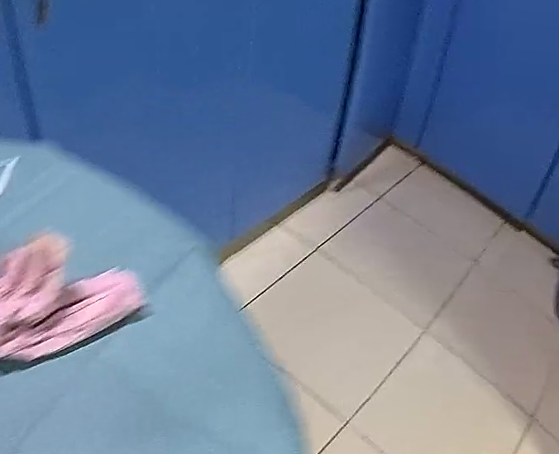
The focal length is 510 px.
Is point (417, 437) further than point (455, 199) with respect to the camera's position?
No

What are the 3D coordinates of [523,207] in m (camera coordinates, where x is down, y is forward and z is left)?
(-0.088, 1.312, -0.683)

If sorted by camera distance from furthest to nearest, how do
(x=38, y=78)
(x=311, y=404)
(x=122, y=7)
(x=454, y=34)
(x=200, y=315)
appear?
(x=454, y=34) > (x=311, y=404) > (x=122, y=7) > (x=38, y=78) > (x=200, y=315)

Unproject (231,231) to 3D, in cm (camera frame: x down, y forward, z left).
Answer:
(0.9, 102.5, 9.5)

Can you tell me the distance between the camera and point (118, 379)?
17.9 cm

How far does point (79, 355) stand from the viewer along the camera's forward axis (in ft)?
0.605

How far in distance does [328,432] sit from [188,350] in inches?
27.32

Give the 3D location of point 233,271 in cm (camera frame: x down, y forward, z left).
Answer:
(9.2, 104.9, 9.5)

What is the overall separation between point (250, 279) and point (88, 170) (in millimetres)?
770

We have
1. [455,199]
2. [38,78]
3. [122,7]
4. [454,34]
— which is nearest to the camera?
[38,78]

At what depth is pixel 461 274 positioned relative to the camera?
1.172 m

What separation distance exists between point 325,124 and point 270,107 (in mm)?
236

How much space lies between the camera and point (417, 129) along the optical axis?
144.5cm

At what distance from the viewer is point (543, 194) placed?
49.25 inches

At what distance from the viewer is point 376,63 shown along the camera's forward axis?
114.5 cm

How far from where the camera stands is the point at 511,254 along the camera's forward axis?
1.273m

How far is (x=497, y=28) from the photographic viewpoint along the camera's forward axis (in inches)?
44.52

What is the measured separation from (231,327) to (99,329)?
0.177 ft

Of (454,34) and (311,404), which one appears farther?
(454,34)

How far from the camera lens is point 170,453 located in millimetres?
160

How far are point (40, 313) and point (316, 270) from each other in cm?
92.8

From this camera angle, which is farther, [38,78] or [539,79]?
[539,79]
